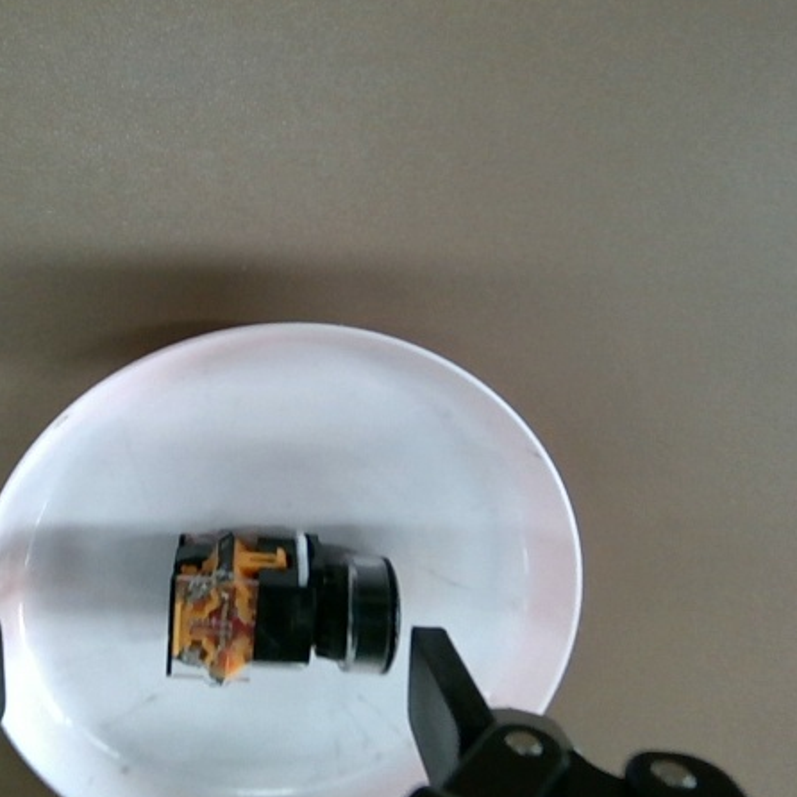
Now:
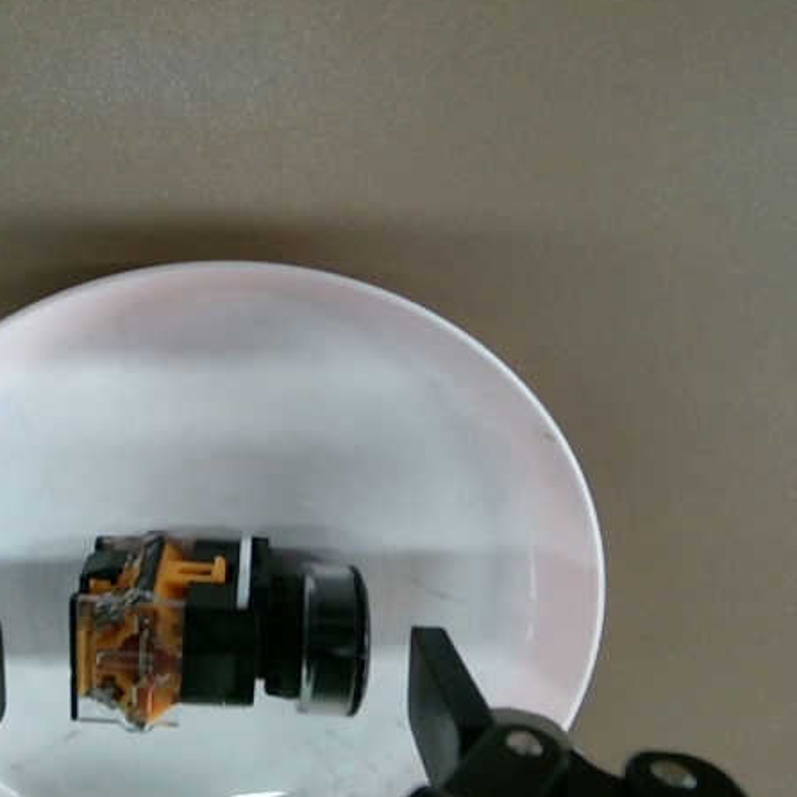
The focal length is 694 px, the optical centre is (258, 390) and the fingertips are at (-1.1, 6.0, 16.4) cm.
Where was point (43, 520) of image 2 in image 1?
[139, 518]
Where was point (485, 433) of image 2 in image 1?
[486, 452]
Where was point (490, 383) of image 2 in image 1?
[491, 414]
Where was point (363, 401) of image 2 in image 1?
[391, 425]
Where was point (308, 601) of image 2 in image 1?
[351, 583]
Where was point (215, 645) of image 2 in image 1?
[280, 616]
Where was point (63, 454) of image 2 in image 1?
[157, 466]
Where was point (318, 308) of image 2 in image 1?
[358, 355]
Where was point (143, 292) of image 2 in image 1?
[225, 345]
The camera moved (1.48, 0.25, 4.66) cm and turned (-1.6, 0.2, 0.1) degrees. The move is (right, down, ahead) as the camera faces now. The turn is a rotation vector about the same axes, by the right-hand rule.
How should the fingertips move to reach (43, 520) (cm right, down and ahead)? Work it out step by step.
Match in image 1: (139, 518)
Lens distortion: small
With the camera's turn undone = (139, 518) rotated by (1.6, -0.2, -0.1) degrees = (137, 498)
Parallax in x = 137 - 43 = 94 px
Pixels from centre = 137 - 258 = -121 px
Depth = (focal length * move right - pixels from centre * move ahead) / parallax = (694 * 1.48 - (-121) * 4.66) / 94 = (1027.12 - (-563.86)) / 94 = 1590.98 / 94 = 16.9 cm
Right of the camera = (x - centre x) * depth / focal length = (43 - 258) * 16.9 / 694 = -5.2 cm
Down from the camera = (y - centre y) * depth / focal length = (520 - 390) * 16.9 / 694 = 3.2 cm
Offset = (right, down, depth) - fingertips = (-5.2, 3.2, 16.9) - (-1.1, 6.0, 16.4) = (-4.1, -2.8, 0.5) cm
Between the fingers? no
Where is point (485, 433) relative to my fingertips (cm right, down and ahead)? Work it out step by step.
Match in image 1: (486, 452)
Lens distortion: small
With the camera's turn undone = (486, 452) rotated by (1.6, -0.2, -0.1) degrees = (483, 432)
Parallax in x = 483 - 485 = -2 px, too small to triangulate
Estimated depth ≈ 16.4 cm
Right of the camera = (x - centre x) * depth / focal length = (485 - 258) * 16.4 / 694 = 5.4 cm
Down from the camera = (y - centre y) * depth / focal length = (433 - 390) * 16.4 / 694 = 1.0 cm
Offset = (right, down, depth) - fingertips = (5.4, 1.0, 16.4) - (-1.1, 6.0, 16.4) = (6.5, -5.0, 0.0) cm
Between the fingers? no
